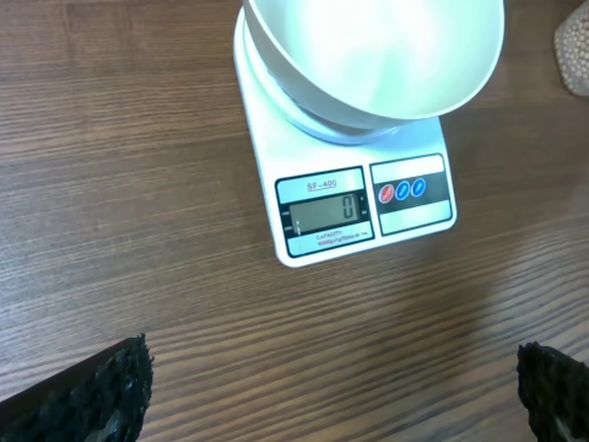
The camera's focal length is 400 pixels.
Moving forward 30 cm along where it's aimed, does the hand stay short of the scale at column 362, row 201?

No

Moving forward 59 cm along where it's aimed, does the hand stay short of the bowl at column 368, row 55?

No

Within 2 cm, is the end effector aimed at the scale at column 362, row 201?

No

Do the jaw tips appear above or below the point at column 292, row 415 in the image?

In the image, the jaw tips are above the point at column 292, row 415.

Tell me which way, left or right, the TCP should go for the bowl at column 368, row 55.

From what I can see, right.

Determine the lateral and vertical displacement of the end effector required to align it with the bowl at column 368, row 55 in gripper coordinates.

To center the bowl at column 368, row 55 on the tool axis, the gripper moves 1.8 cm to the right and 5.4 cm up.

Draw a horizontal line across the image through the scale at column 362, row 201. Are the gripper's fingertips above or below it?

The gripper's fingertips appear below the scale at column 362, row 201 in the image.

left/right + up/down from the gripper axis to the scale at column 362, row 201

It's 1.4 cm to the right and 4.4 cm down.

